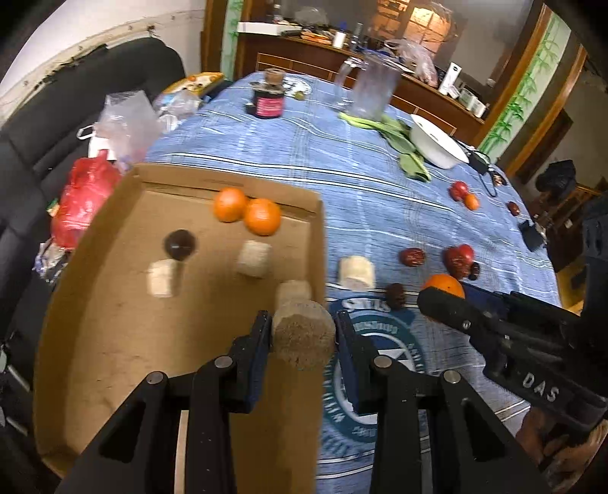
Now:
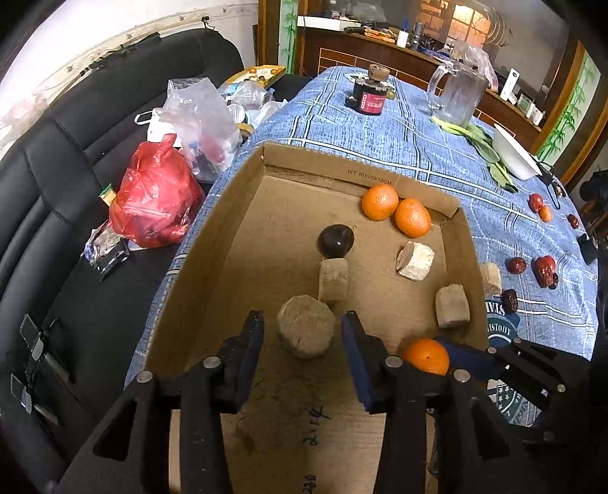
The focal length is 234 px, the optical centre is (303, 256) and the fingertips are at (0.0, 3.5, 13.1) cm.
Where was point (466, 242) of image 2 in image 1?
[318, 236]
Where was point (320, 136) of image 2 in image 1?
[197, 148]
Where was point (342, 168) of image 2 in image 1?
[197, 178]
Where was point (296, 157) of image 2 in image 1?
[163, 172]
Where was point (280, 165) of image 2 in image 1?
[152, 181]
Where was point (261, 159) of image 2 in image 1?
[135, 178]
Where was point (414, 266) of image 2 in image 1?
[245, 264]
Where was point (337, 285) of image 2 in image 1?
[159, 283]
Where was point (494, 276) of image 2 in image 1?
[358, 270]
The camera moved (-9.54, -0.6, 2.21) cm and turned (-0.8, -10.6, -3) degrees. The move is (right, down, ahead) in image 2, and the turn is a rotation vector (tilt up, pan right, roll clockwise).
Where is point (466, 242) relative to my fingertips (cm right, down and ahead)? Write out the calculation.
Same point in image 1: (318, 236)
Lens distortion: too large to triangulate
Estimated depth ≈ 17.6 cm
Right of the camera ≈ 14.9 cm
Down from the camera ≈ -1.3 cm
Offset = (right, down, depth) − fingertips = (14.9, -1.3, 17.6) − (0.0, 3.5, 13.1) = (14.9, -4.8, 4.5) cm
Between the fingers? no
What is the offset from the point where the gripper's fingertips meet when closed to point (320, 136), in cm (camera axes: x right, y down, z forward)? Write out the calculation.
Same point in image 1: (197, 148)
Lens distortion: too large to triangulate
Estimated depth ≈ 24.1 cm
Right of the camera ≈ 2.0 cm
Down from the camera ≈ -13.7 cm
Offset = (right, down, depth) − fingertips = (2.0, -13.7, 24.1) − (0.0, 3.5, 13.1) = (2.0, -17.2, 11.0) cm
Between the fingers? no
